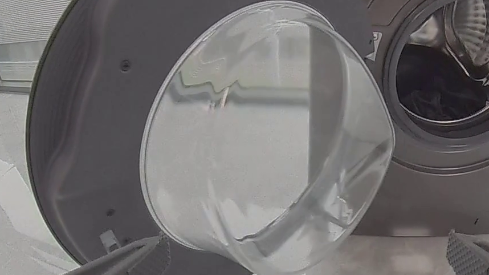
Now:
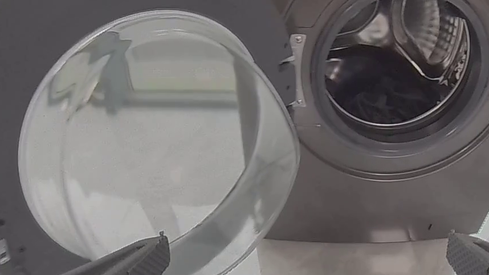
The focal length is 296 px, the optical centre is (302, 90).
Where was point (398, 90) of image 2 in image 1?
[450, 89]
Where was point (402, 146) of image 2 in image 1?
[459, 142]
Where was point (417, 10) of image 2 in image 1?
[463, 13]
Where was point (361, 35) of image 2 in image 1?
[412, 36]
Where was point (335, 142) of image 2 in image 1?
[398, 137]
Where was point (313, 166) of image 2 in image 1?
hidden
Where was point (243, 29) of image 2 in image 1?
[341, 24]
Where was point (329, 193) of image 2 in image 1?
[386, 186]
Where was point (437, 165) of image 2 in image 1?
out of view
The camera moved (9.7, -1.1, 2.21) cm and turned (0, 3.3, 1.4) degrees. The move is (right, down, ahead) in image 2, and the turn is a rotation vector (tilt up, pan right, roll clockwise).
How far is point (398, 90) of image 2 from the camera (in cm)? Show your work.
Same point in image 1: (450, 89)
Lens distortion: too large to triangulate
Depth ≈ 67.9 cm
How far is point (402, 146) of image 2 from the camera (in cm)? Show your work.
Same point in image 1: (459, 142)
Lens distortion: too large to triangulate
Depth ≈ 55.6 cm
